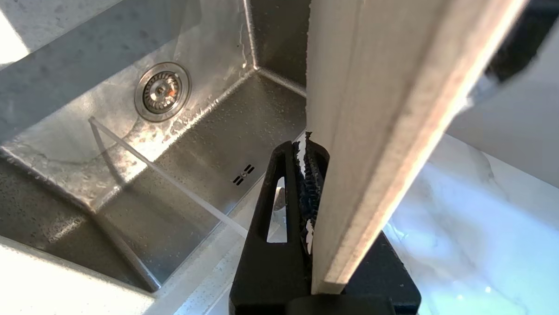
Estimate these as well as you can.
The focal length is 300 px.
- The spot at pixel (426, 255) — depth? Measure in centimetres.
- 57.8 cm.
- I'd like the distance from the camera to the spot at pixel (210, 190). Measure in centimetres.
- 56.3 cm.
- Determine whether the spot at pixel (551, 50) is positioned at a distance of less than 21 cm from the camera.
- No.
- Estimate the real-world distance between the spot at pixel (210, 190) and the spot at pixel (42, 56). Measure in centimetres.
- 31.6 cm.
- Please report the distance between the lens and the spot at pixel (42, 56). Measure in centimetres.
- 36.2 cm.
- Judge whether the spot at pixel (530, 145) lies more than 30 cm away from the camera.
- Yes.
